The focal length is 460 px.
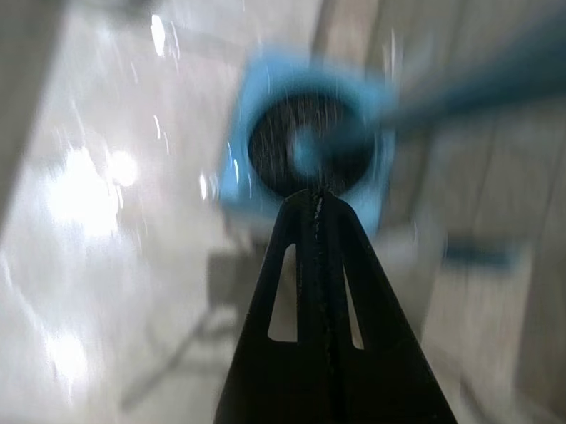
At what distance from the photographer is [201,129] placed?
41.9 centimetres

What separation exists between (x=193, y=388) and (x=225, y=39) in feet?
1.073

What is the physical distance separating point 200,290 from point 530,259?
1.116ft

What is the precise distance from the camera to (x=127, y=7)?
1.292 feet

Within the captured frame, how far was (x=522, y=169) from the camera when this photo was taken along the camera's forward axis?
18.24 inches

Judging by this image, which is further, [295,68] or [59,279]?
[59,279]

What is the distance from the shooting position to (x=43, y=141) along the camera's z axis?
401 millimetres

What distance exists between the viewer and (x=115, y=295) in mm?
410

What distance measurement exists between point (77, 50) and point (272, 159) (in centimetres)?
26.3

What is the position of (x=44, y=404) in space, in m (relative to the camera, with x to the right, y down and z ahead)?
(-0.216, 0.174, 0.399)

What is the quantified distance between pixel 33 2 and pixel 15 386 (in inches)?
13.41

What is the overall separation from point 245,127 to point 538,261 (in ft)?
1.264

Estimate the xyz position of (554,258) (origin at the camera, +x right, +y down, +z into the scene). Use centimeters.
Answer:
(28.6, 4.9, 48.7)

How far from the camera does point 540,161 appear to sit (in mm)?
469

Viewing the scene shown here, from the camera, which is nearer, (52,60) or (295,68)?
(295,68)

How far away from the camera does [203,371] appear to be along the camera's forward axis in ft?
1.414

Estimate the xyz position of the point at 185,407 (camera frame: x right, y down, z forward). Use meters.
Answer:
(-0.094, 0.188, 0.430)

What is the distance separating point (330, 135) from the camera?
253mm

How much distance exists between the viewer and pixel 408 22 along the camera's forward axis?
1.313 feet

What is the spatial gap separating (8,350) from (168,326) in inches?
5.58
